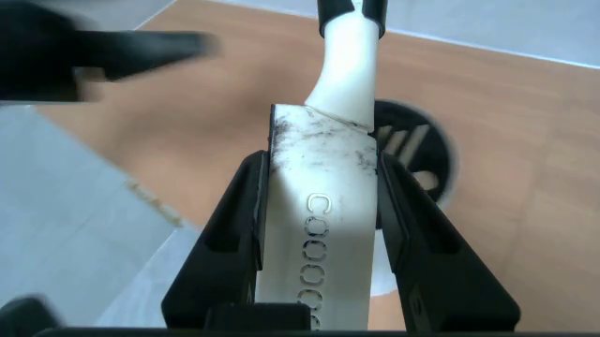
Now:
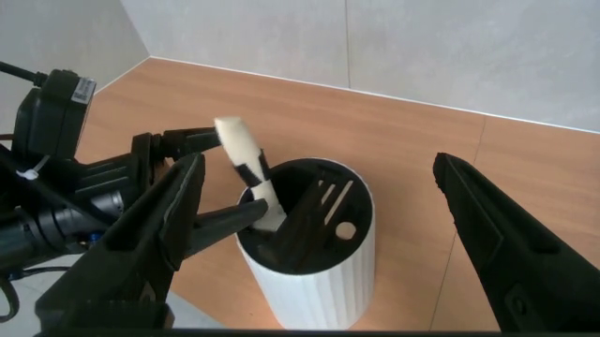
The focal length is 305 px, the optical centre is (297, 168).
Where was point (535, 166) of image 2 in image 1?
out of view
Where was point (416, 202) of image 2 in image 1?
[483, 162]
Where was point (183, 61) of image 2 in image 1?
[220, 1]
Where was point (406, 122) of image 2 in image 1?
[473, 72]
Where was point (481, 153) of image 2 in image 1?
[566, 111]
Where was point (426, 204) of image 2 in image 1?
[494, 165]
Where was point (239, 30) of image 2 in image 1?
out of view
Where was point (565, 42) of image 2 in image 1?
out of view
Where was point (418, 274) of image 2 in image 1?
[482, 241]
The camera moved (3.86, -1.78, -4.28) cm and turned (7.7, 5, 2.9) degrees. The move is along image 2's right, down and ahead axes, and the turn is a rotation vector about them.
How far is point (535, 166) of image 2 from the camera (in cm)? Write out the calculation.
Match in image 1: out of view, so can't triangulate
Depth: about 53.3 cm
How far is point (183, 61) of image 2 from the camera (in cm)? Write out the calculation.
Match in image 1: (220, 1)
Lens distortion: small
Corrected for the turn = (220, 1) rotated by (-7.7, -5, -2.9) degrees = (189, 52)
Disparity in y = 52 - 61 = -9 px, too small to triangulate
Depth: about 104.4 cm
